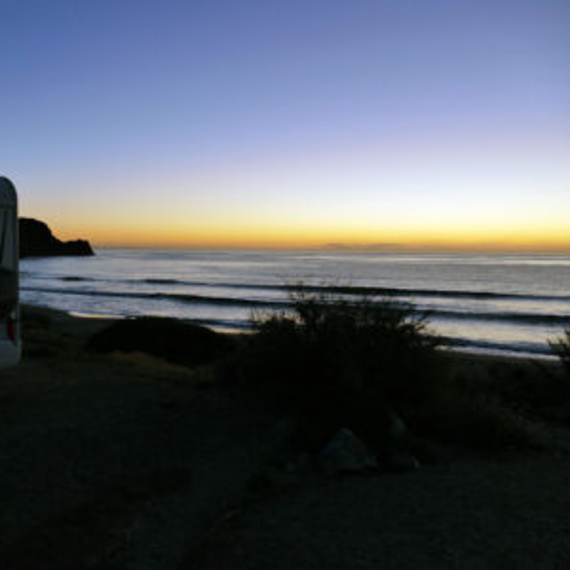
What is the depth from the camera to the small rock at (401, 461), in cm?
444.3
